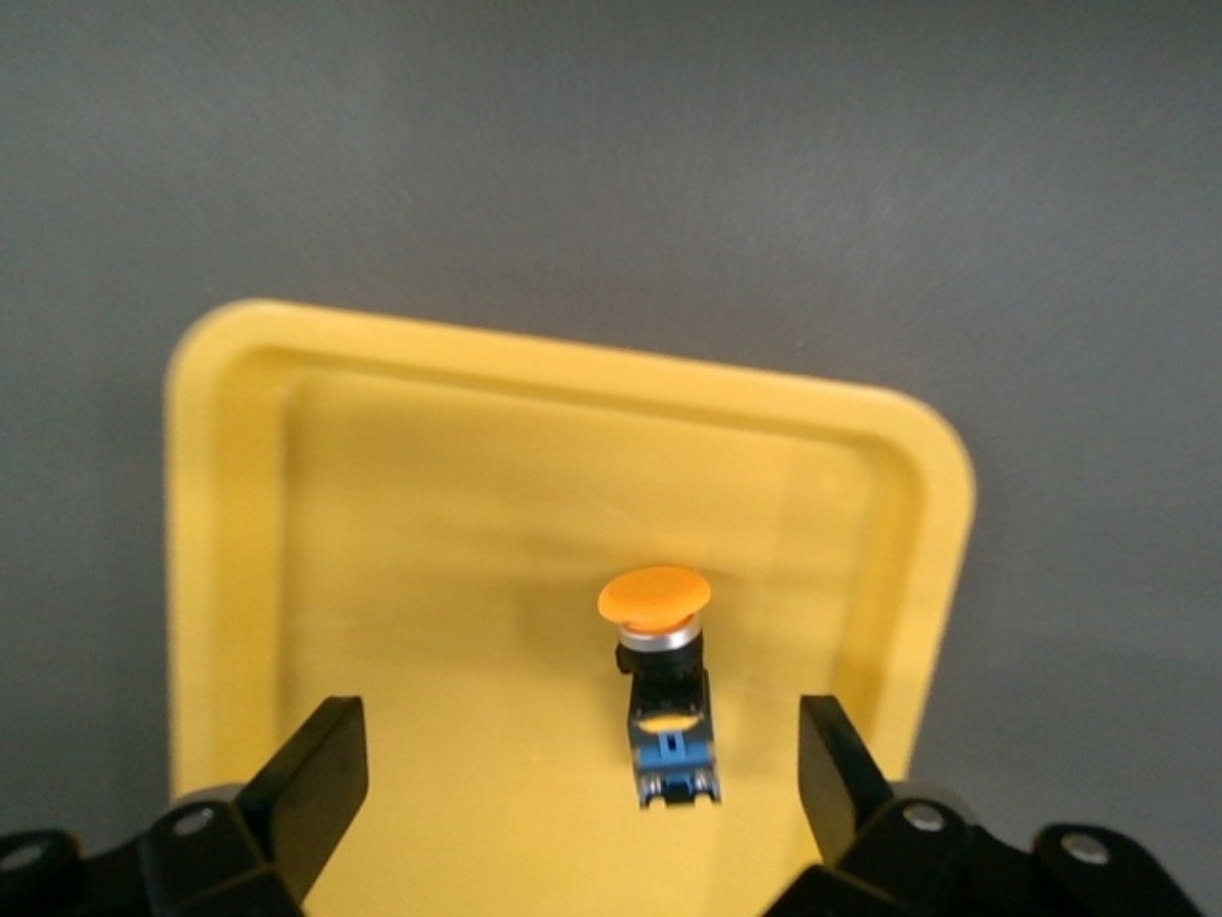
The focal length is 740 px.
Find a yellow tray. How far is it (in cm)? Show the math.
Location: (409, 501)
Edge pixels: (171, 591), (926, 694)
Span in pixels = sqrt((926 - 171)**2 + (694 - 591)**2) = 762 px
True span ~ 26.7 cm
Depth = focal length * true span / span in pixels = 740 * 26.7 / 762 = 25.9 cm
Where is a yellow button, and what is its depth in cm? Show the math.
Location: (652, 600)
Edge pixels: (598, 599), (707, 599)
Span in pixels = 707 - 598 = 109 px
True span ~ 3.7 cm
Depth = focal length * true span / span in pixels = 740 * 3.7 / 109 = 25.1 cm
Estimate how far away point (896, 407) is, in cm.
23.1
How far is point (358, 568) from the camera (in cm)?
28.6
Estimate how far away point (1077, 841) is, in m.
0.10
